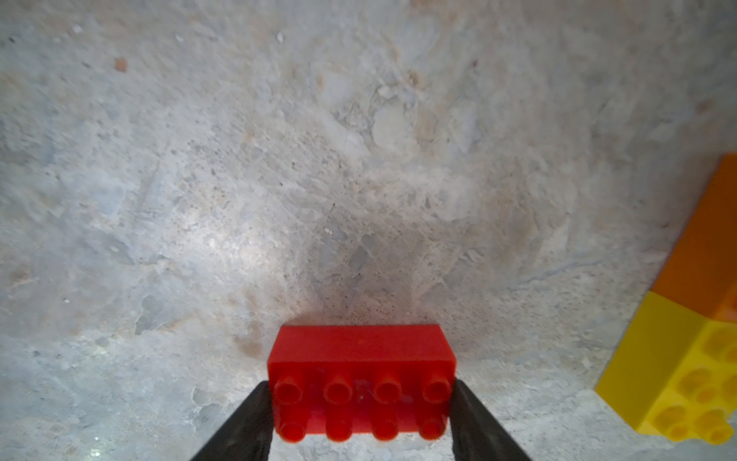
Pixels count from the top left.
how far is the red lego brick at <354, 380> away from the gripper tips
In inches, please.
0.5 in.
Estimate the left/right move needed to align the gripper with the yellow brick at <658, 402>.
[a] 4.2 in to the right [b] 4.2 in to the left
a
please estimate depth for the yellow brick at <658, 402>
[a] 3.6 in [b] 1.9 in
a
